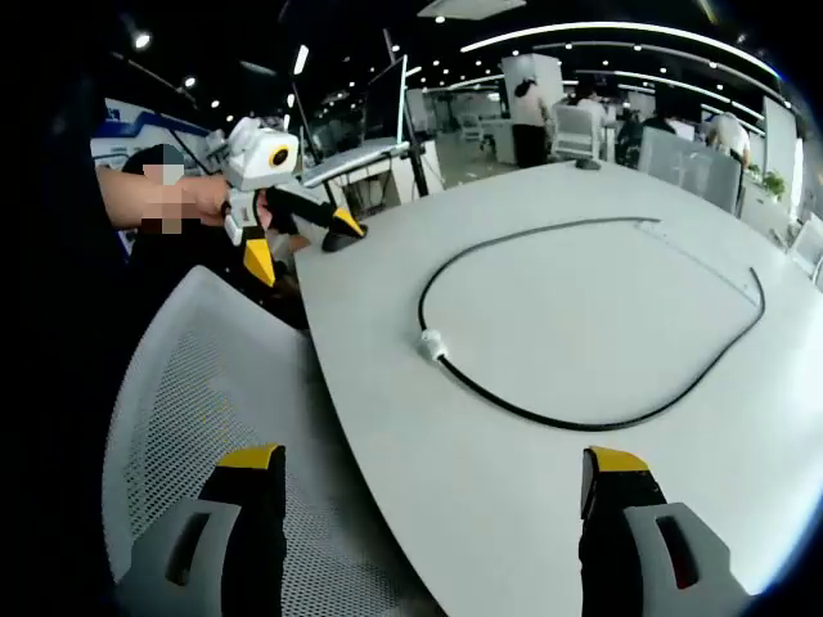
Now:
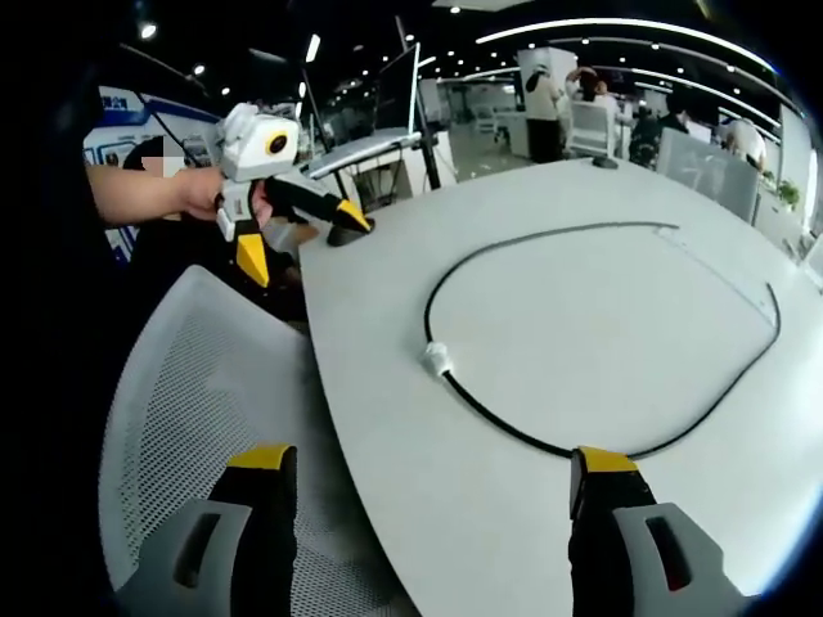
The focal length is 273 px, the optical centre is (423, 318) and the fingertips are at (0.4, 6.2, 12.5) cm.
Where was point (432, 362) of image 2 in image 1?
[427, 347]
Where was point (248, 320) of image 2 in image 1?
[252, 321]
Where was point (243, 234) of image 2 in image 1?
[250, 239]
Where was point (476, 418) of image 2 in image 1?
[471, 396]
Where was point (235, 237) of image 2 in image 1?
[243, 241]
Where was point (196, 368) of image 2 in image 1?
[202, 367]
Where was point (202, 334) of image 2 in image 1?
[206, 334]
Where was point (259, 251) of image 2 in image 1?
[265, 254]
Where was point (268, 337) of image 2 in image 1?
[270, 337]
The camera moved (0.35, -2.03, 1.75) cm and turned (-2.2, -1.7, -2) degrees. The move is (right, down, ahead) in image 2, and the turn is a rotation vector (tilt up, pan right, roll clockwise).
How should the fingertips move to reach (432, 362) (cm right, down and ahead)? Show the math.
In image 1: (427, 347)
Lens distortion: small
Corrected for the turn = (427, 347) rotated by (2.2, 1.7, 2) degrees = (434, 337)
Disparity in y = 337 − 362 = -25 px
Pixels from centre = 337 − 318 = 19 px
Depth = (focal length × move down − pixels from centre × move ahead) / disparity = (273 × (-2.03) − 19 × 1.75) / (-25) = (-554.19 − 33.25) / (-25) = -587.44 / (-25) = 23.5 cm
Right of the camera = (x − centre x) × depth / focal length = (432 − 423) × 23.5 / 273 = 0.8 cm
Down from the camera = (y − centre y) × depth / focal length = (362 − 318) × 23.5 / 273 = 3.8 cm
From the fingertips = (right, down, depth) − fingertips = (0.8, 3.8, 23.5) − (0.4, 6.2, 12.5) = (0.4, -2.4, 11.0) cm
Between the fingers? no
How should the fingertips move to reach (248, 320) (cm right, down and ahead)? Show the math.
In image 1: (252, 321)
Lens distortion: too large to triangulate
Depth ≈ 27.6 cm
Right of the camera ≈ -20.8 cm
Down from the camera ≈ 0.2 cm
From the fingertips = (right, down, depth) − fingertips = (-20.8, 0.2, 27.6) − (0.4, 6.2, 12.5) = (-21.2, -6.0, 15.1) cm
Between the fingers? no
